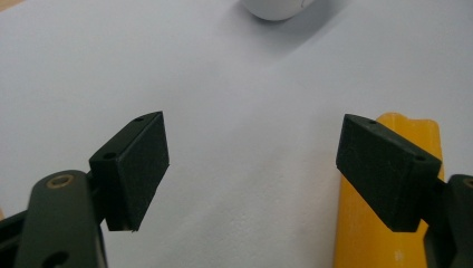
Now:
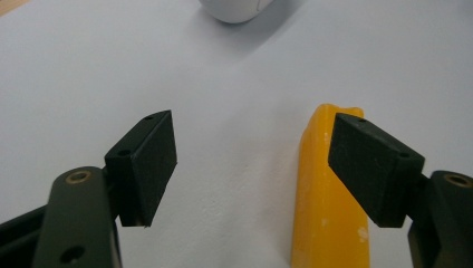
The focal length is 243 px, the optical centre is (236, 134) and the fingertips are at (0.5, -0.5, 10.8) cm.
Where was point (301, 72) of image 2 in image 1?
[345, 77]
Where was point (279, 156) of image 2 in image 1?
[318, 169]
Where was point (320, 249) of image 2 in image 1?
out of view
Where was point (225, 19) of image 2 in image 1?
[264, 16]
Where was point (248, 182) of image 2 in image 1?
[283, 195]
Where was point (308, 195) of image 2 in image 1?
[365, 219]
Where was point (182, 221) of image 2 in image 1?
[206, 234]
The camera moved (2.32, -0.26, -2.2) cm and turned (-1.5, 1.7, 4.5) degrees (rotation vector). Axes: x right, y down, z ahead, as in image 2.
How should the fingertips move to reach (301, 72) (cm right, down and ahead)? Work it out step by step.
In image 1: (345, 77)
Lens distortion: small
Corrected for the turn = (345, 77) rotated by (1.5, -1.7, -4.5) degrees = (332, 63)
Disparity in x = 332 - 301 = 31 px
Pixels from centre = 332 - 236 = 96 px
Depth = (focal length * move right - pixels from centre * move ahead) / disparity = (243 * 2.32 - 96 * (-2.2)) / 31 = (563.76 - (-211.2)) / 31 = 774.96 / 31 = 25.0 cm
Right of the camera = (x - centre x) * depth / focal length = (301 - 236) * 25.0 / 243 = 6.7 cm
Down from the camera = (y - centre y) * depth / focal length = (72 - 134) * 25.0 / 243 = -6.4 cm
From the fingertips = (right, down, depth) - fingertips = (6.7, -6.4, 25.0) - (0.5, -0.5, 10.8) = (6.2, -5.9, 14.2) cm
If I closed now, would that point be between the fingertips? no
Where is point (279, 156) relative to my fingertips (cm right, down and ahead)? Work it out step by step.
In image 1: (318, 169)
Lens distortion: small
Corrected for the turn = (318, 169) rotated by (1.5, -1.7, -4.5) degrees = (312, 156)
Disparity in x = 312 - 279 = 33 px
Pixels from centre = 312 - 236 = 76 px
Depth = (focal length * move right - pixels from centre * move ahead) / disparity = (243 * 2.32 - 76 * (-2.2)) / 33 = (563.76 - (-167.2)) / 33 = 730.96 / 33 = 22.2 cm
Right of the camera = (x - centre x) * depth / focal length = (279 - 236) * 22.2 / 243 = 3.9 cm
Down from the camera = (y - centre y) * depth / focal length = (156 - 134) * 22.2 / 243 = 2.0 cm
From the fingertips = (right, down, depth) - fingertips = (3.9, 2.0, 22.2) - (0.5, -0.5, 10.8) = (3.4, 2.5, 11.4) cm
If I closed now, would that point be between the fingertips? no
